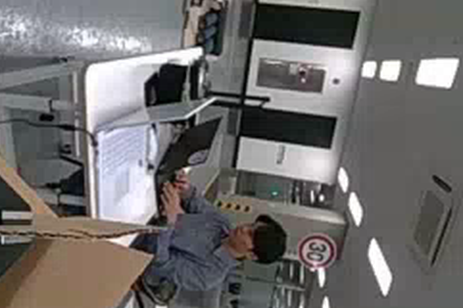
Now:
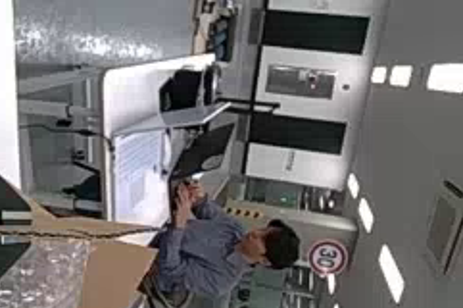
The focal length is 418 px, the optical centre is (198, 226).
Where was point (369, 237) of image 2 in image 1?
[358, 231]
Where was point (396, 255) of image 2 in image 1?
[385, 249]
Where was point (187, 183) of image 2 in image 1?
[173, 178]
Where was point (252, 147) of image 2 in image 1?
[243, 141]
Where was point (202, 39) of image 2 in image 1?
[192, 32]
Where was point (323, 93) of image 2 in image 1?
[314, 87]
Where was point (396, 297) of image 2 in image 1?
[384, 290]
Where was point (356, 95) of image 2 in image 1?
[346, 89]
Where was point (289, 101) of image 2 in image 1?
[279, 95]
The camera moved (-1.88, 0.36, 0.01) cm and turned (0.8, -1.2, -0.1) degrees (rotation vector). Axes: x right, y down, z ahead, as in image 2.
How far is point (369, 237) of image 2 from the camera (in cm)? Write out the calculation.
Match in image 1: (358, 231)
Lens distortion: small
With the camera's turn undone = (358, 231) rotated by (-0.8, 1.2, 0.1) degrees = (368, 237)
Disparity in x = 368 - 369 = -1 px, too small to triangulate
Depth ~ 684.1 cm
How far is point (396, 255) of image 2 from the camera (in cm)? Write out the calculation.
Match in image 1: (385, 249)
Lens distortion: small
With the camera's turn undone = (385, 249) rotated by (-0.8, 1.2, 0.1) degrees = (396, 255)
Disparity in x = 396 - 396 = 0 px, too small to triangulate
Depth ~ 531.9 cm
